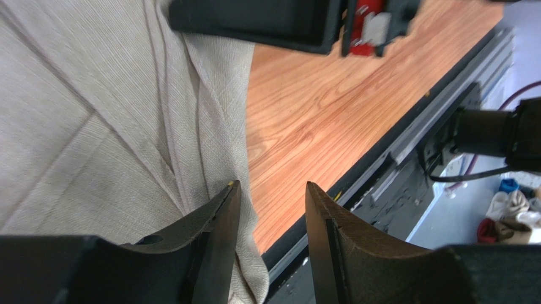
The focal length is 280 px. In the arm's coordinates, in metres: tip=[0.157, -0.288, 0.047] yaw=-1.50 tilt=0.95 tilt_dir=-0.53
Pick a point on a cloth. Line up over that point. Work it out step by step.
Cloth: pixel (123, 102)
Going straight down, the gripper lands at: (244, 179)
Gap right in the image ≈ -0.064 m
Gap up in the image ≈ 0.046 m
Image right, in the arm's axes = (cos(yaw), sin(yaw)) = (cos(-1.50), sin(-1.50)) = (0.071, -0.997)
Image up, in the arm's axes = (-sin(yaw), cos(yaw)) = (0.997, 0.071)
Move = gap right × image right + gap up × image up = -0.064 × (0.071, -0.997) + 0.046 × (0.997, 0.071) = (0.041, 0.067) m
Target = tip + move = (0.157, -0.288) + (0.041, 0.067) = (0.198, -0.221) m
Distance to move = √(0.041² + 0.067²) = 0.079 m
Lined up already (within 0.02 m)? 0.079 ≥ 0.02, so no
